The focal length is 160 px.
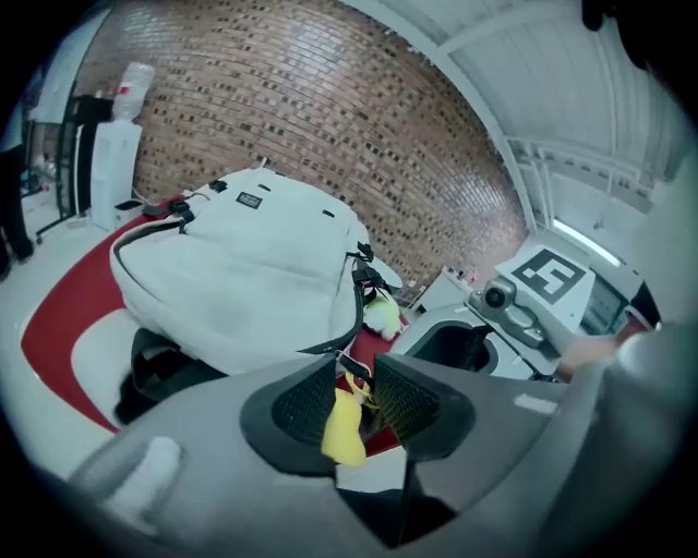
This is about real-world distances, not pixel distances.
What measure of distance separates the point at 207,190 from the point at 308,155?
1097mm

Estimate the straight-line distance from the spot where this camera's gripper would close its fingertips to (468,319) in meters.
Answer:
0.101

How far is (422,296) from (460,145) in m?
1.964

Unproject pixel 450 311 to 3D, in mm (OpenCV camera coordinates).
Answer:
(97, 36, 144)

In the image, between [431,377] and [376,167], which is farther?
[376,167]

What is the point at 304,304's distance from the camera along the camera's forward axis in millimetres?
197

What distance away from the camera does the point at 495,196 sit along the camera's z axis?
1.669m

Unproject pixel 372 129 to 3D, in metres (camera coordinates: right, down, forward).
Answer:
(0.169, -1.154, 1.053)

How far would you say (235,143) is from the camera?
869 mm

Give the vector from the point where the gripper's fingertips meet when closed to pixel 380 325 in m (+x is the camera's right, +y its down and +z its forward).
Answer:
(0.043, 0.038, 0.173)

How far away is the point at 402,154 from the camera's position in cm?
121.4

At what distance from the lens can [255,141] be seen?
0.910 m

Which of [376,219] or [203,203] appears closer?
[203,203]

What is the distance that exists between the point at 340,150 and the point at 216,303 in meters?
1.382

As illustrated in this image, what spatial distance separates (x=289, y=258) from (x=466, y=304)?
0.748ft

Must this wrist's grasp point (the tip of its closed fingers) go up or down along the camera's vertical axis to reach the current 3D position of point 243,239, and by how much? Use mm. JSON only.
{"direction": "up", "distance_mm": 105}

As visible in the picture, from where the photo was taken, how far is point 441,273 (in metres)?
2.140

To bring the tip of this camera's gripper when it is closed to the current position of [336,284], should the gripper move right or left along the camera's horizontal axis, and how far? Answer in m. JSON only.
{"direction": "left", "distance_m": 0.029}

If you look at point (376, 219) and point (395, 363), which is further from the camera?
point (376, 219)

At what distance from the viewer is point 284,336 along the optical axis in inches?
6.43

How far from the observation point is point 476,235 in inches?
76.86

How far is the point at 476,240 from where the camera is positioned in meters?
2.002

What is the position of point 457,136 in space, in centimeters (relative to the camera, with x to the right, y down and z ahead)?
(105.4, -136.7, 117.6)

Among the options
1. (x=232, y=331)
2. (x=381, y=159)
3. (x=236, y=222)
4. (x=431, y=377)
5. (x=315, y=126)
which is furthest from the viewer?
(x=381, y=159)

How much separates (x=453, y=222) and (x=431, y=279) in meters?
0.832

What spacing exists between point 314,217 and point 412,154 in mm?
1451

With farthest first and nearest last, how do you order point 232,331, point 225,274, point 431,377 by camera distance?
point 225,274 → point 232,331 → point 431,377
